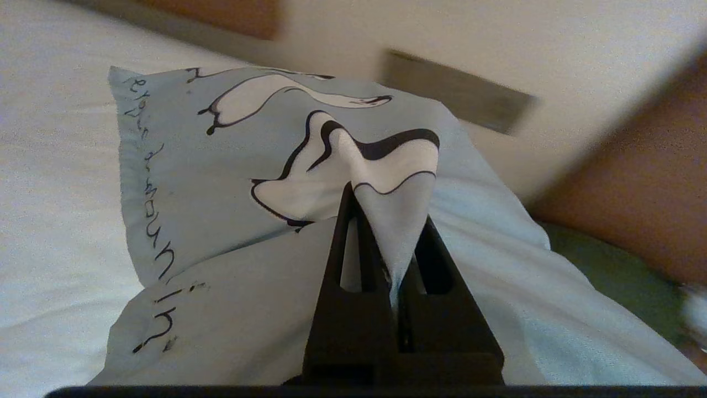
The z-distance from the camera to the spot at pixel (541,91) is 24.1 inches.
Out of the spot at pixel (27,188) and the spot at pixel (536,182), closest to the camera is the spot at pixel (27,188).
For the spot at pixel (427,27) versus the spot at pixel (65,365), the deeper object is the spot at pixel (427,27).
